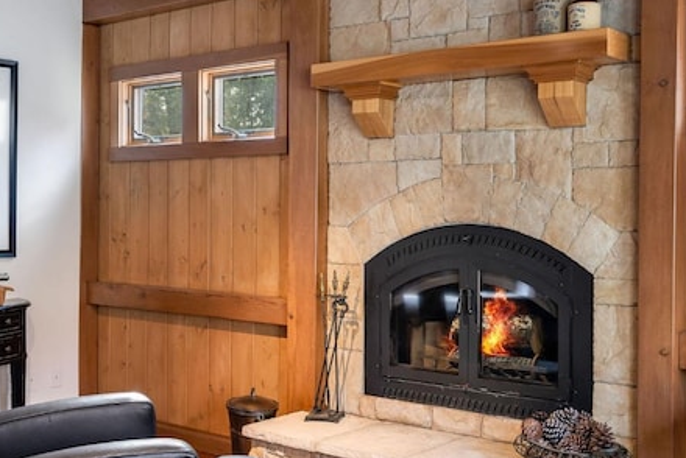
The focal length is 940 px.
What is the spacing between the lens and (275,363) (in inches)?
188

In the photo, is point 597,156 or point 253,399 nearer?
point 597,156

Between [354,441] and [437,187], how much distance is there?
1131 mm

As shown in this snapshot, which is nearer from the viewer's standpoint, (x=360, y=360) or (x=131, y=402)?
(x=131, y=402)

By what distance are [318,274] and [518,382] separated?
1.12m

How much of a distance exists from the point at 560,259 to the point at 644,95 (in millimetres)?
707

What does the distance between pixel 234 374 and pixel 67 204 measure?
1.50 meters

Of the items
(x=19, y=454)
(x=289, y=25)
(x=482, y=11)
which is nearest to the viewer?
(x=19, y=454)

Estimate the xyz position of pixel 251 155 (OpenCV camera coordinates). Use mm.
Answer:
(-473, -384, 4862)

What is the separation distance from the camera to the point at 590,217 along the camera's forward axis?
3648mm

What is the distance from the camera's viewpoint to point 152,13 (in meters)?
5.34

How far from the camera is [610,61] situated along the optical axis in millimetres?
3534

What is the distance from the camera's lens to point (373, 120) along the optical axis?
419 centimetres

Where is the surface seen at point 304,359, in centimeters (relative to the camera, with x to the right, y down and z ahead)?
(-18, 62, 449)

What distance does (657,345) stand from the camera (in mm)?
3422

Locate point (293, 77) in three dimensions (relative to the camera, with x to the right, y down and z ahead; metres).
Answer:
(-0.24, -0.73, 4.53)

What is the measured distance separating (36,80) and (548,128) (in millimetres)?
3048

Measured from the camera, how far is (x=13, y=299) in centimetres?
510

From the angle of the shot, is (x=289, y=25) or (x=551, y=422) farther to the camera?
(x=289, y=25)

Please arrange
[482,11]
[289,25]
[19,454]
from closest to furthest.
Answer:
[19,454] < [482,11] < [289,25]

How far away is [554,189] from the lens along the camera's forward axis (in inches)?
147

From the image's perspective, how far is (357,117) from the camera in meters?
4.22

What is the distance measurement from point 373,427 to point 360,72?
1.55 metres
